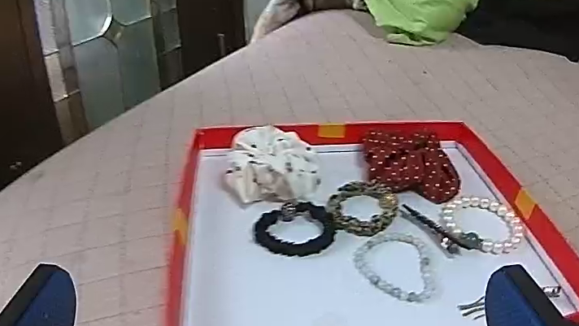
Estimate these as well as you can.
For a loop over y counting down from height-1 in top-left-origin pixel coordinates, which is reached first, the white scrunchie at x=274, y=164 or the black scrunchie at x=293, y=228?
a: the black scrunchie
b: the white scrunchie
a

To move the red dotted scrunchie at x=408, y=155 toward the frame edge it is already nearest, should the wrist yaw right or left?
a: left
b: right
a

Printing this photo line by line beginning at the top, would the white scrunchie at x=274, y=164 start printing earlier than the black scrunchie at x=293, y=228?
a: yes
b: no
a

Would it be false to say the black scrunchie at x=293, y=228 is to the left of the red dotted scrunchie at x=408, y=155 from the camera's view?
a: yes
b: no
b

